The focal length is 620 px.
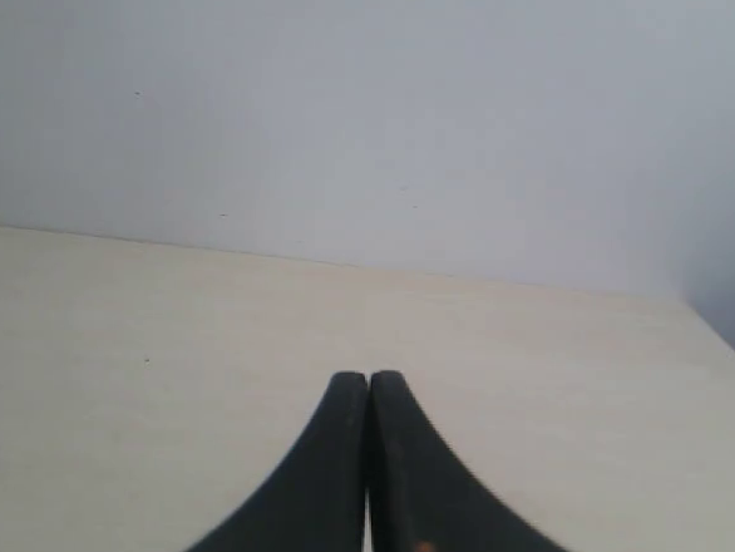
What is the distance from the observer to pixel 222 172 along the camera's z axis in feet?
2.129

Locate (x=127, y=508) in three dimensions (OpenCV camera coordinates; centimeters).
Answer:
(-14.0, 13.5, 36.8)

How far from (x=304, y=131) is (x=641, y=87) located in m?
0.332

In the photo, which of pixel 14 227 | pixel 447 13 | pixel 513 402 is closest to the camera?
pixel 513 402

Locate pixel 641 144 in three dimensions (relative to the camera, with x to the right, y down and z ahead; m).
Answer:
(0.276, -0.132, 0.624)

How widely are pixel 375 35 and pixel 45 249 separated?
40.1 centimetres

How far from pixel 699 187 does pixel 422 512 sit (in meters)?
0.678

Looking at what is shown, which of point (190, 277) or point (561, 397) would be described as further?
point (190, 277)

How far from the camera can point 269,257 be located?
691 millimetres

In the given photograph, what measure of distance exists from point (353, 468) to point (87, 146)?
0.645 metres

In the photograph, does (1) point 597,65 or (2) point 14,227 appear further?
(2) point 14,227

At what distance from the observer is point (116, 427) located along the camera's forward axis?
1.396 ft

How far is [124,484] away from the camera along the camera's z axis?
0.383 metres

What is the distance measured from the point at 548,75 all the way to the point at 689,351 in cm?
30.4

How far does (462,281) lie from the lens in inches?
27.67

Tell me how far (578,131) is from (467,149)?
0.111 meters

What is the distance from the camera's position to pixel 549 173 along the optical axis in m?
0.642

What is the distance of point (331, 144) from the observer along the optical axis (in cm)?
63.0

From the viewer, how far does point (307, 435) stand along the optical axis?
0.092m

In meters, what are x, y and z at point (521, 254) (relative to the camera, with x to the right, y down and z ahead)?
(0.172, -0.025, 0.692)

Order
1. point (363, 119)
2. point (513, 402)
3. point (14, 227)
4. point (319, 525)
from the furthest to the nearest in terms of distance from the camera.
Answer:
point (14, 227), point (363, 119), point (513, 402), point (319, 525)

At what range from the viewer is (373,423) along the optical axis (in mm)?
97

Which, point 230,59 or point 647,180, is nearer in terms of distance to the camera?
point 230,59
